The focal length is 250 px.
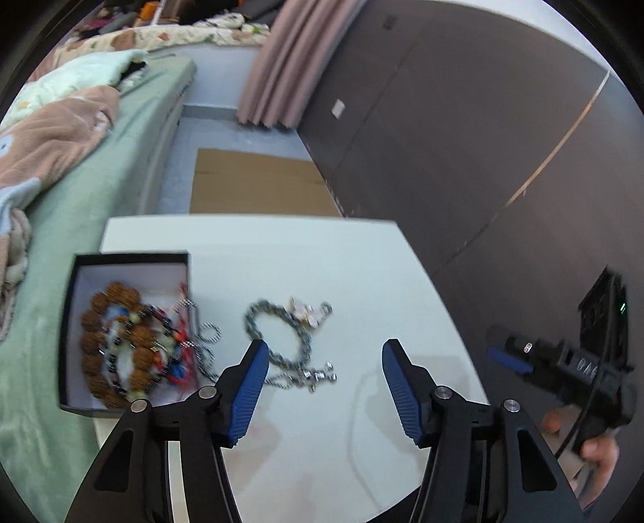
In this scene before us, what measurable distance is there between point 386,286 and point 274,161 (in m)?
1.157

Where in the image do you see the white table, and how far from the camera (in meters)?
(362,281), 0.309 meters

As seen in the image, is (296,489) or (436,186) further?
(436,186)

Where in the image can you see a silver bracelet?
[278,334]

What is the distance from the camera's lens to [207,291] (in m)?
0.218

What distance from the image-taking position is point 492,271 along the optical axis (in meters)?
0.565

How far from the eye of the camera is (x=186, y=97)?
3.455ft

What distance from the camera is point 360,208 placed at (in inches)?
40.67

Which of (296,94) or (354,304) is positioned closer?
(354,304)

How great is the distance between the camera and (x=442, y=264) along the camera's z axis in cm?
71.3

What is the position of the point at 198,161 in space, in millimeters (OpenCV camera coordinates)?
(-601, -570, 983)

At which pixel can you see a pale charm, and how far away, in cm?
(305, 311), 25.0 cm

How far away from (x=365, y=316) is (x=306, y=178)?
110.6cm

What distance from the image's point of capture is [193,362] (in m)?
0.136

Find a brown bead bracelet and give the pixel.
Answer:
[100, 322]

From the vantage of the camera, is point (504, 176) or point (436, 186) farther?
point (436, 186)

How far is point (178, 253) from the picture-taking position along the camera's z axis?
6.35 inches

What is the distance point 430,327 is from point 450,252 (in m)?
0.466

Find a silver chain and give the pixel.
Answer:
(207, 337)

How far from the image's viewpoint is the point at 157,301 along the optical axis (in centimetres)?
18.0

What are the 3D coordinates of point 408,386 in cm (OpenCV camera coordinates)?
(2.8, 3.5, 7.3)

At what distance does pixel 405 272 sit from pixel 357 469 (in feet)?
0.889
